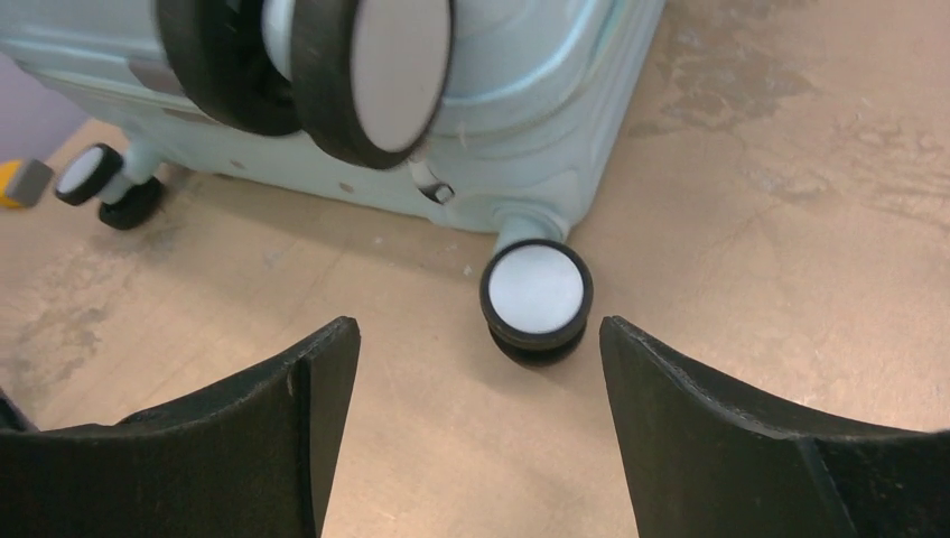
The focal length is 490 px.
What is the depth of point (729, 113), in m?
0.310
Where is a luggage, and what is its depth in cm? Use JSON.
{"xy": [378, 107], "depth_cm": 11.1}
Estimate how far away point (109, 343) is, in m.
0.354
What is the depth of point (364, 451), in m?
0.270
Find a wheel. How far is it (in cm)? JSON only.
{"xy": [536, 291], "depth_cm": 23.3}
